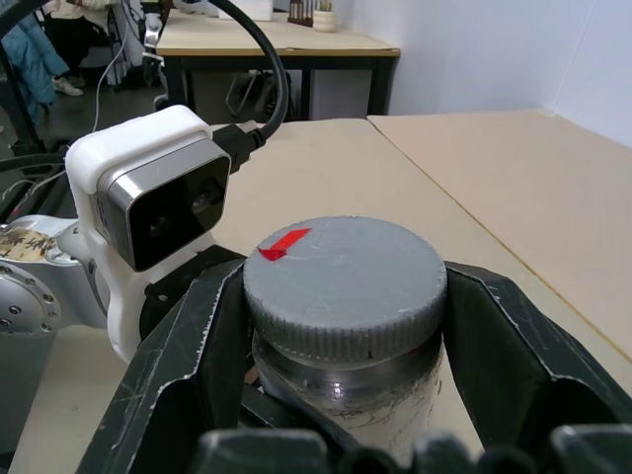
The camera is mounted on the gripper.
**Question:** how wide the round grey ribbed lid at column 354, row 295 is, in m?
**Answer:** 0.043 m

